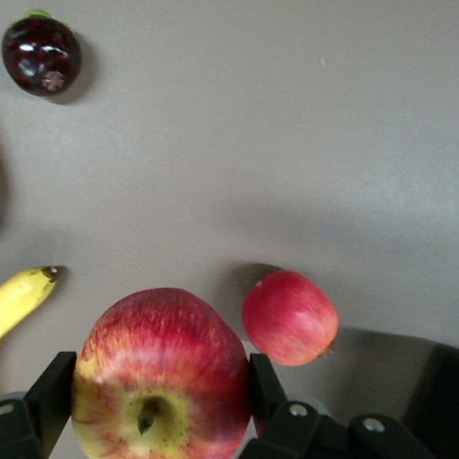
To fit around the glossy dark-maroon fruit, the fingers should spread 0.060 meters.
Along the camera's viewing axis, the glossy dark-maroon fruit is 0.285 meters out.
